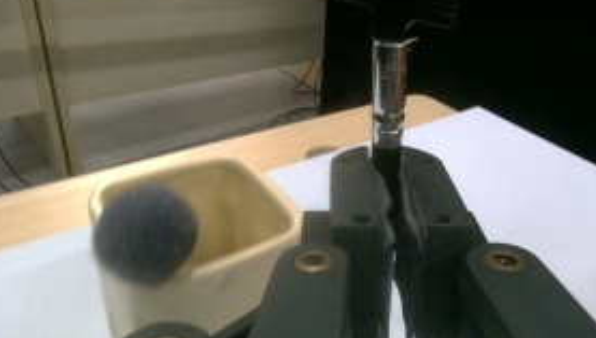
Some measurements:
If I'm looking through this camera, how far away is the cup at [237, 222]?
277 mm

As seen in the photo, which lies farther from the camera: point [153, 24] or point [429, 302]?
point [153, 24]

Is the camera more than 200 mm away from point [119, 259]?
no

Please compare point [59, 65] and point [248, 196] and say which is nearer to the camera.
point [248, 196]

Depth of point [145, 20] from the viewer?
1426 mm

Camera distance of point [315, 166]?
463 mm

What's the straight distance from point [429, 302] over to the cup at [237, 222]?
207 mm

